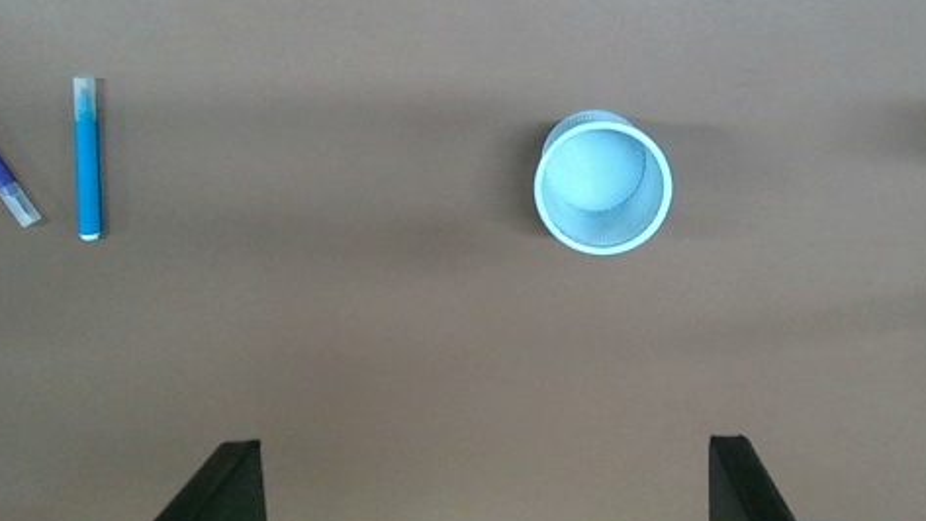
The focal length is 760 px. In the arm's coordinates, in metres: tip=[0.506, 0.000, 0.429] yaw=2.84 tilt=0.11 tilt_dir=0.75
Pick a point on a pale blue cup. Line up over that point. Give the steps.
Pale blue cup: at (603, 177)
Spot straight below the gripper: (546, 148)
Error right in the picture ≈ 0.042 m
Error up in the picture ≈ -0.033 m
Picture right, in the arm's axes = (cos(yaw), sin(yaw)) = (cos(2.84), sin(2.84)) = (-0.955, 0.297)
Picture up, in the arm's axes = (-sin(yaw), cos(yaw)) = (-0.297, -0.955)
Move = error right * picture right + error up * picture up = 0.042 * (-0.955, 0.297) + (-0.033) * (-0.297, -0.955) = (-0.030, 0.044) m
New position = tip + move = (0.506, 0.000) + (-0.030, 0.044) = (0.476, 0.044) m
Distance to move = sqrt((-0.030)^2 + 0.044^2) = 0.053 m
Lined up before moving (within 0.02 m)? 0.053 >= 0.02, so no
